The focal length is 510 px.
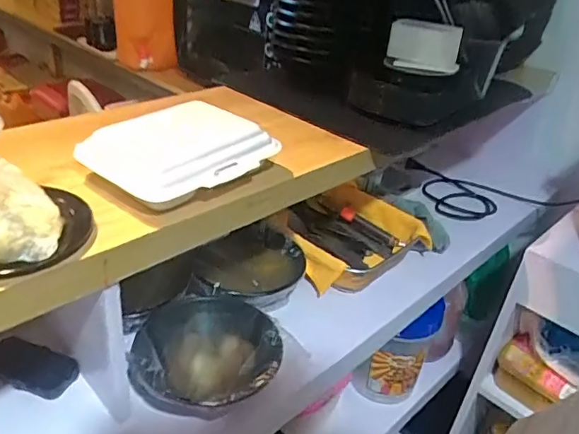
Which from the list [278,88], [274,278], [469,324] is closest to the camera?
[274,278]

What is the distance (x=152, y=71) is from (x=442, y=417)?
1.23 metres

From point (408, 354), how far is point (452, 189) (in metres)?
0.38

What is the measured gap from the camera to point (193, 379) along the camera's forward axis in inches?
23.09

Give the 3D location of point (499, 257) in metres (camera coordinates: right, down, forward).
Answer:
(0.477, 0.093, 1.194)

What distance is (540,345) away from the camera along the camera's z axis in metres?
1.05

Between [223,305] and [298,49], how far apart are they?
406 millimetres

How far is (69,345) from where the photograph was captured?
0.62 metres

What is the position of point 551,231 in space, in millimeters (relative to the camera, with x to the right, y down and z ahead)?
(465, 26, 934)

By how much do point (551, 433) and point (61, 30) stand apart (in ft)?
6.18

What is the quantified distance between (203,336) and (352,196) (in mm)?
437

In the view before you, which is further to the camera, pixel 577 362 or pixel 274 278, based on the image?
pixel 577 362

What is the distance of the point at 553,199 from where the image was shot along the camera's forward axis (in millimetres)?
1164

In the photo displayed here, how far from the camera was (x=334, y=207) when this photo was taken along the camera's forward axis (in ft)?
3.17

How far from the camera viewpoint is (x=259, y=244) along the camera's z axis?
2.524 ft

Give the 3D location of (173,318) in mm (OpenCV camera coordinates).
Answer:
(-139, 122, 612)

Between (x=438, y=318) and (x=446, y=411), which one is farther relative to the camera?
(x=446, y=411)

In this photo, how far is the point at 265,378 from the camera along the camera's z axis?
1.849 ft

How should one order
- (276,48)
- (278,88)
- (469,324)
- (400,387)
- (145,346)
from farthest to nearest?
1. (469,324)
2. (400,387)
3. (278,88)
4. (276,48)
5. (145,346)

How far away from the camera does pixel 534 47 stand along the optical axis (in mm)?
1281

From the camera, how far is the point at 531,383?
1.02 meters

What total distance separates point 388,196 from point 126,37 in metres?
0.93

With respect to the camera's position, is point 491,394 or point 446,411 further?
point 446,411
